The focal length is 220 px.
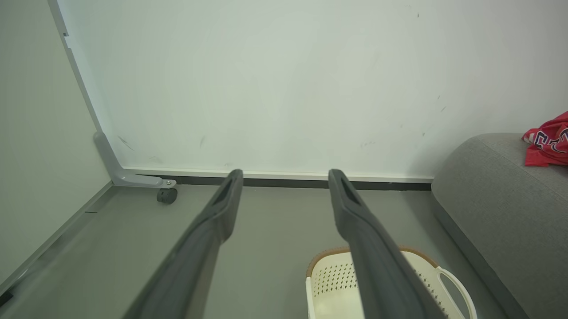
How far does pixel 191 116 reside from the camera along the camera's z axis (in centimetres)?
65.8

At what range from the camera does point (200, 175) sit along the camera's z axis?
766 millimetres

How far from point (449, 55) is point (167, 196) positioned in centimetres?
95.5

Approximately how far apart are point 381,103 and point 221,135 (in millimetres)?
519

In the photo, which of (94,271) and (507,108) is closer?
(94,271)

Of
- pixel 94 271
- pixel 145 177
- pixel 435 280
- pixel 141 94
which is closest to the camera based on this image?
pixel 435 280

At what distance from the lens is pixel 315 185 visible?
826 millimetres

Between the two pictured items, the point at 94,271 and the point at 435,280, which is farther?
the point at 94,271

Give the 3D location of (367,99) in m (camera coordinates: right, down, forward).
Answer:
(0.252, -0.215, 0.653)

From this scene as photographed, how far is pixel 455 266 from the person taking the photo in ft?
1.974

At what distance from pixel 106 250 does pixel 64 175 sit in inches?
8.90

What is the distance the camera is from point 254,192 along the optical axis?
79.6cm

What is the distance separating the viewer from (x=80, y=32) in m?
0.519

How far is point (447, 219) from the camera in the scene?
63.5 centimetres

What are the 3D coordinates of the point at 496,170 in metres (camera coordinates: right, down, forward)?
(0.520, 0.004, 0.505)

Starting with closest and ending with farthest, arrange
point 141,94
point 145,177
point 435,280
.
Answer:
point 435,280 → point 141,94 → point 145,177

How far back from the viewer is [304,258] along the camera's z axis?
605 mm

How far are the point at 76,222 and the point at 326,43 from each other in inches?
35.60

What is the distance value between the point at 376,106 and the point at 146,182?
2.545ft

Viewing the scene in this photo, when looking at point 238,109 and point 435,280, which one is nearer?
point 435,280

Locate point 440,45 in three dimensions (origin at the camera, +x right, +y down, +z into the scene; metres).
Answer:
(0.432, -0.347, 0.573)

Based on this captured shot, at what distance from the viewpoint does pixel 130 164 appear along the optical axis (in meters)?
0.740

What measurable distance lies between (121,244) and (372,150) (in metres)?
0.837
